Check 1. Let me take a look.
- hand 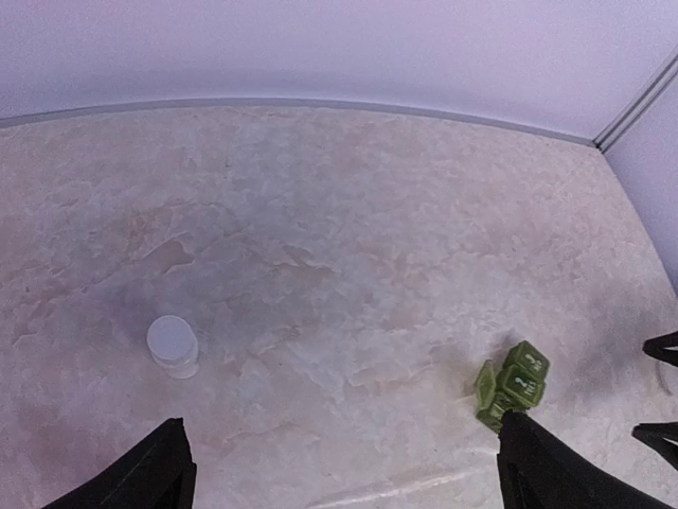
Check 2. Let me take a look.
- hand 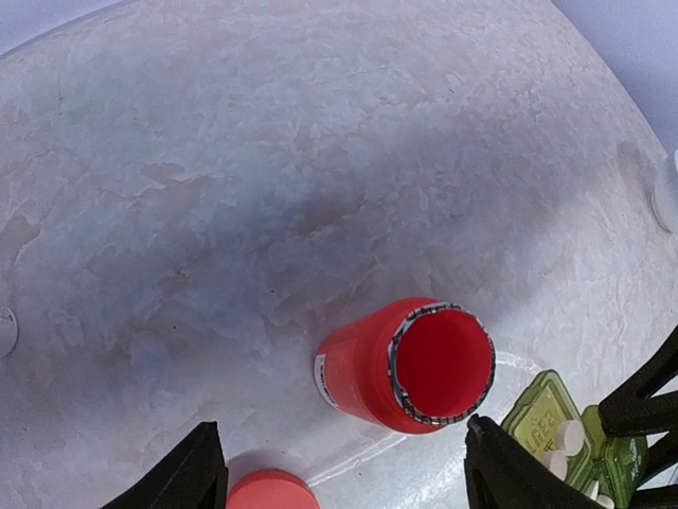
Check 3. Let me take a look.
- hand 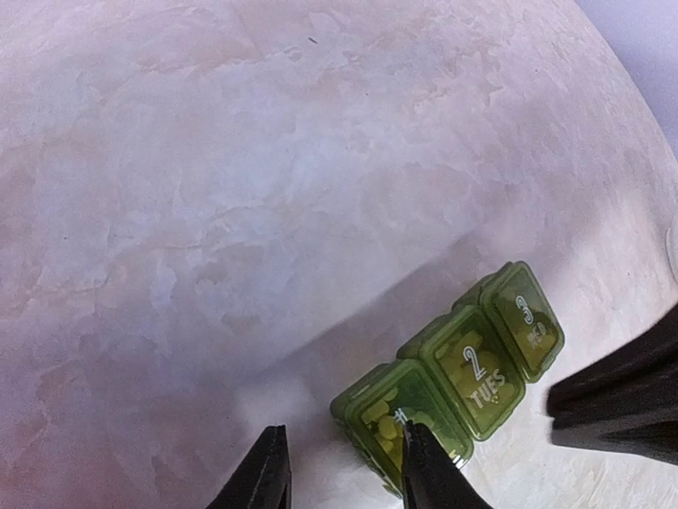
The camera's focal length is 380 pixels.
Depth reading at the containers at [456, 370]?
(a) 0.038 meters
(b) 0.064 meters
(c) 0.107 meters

c

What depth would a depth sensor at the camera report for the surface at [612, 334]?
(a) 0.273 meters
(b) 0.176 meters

b

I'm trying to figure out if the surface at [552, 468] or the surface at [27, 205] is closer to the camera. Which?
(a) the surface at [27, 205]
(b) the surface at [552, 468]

a

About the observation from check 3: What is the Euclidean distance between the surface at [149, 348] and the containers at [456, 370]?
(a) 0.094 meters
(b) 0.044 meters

a

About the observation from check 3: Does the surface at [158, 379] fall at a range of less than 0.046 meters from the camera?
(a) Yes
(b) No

b

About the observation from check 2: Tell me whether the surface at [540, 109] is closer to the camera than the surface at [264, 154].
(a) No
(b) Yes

a

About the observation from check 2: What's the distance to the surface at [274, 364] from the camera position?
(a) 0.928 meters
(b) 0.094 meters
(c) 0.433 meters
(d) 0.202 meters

d

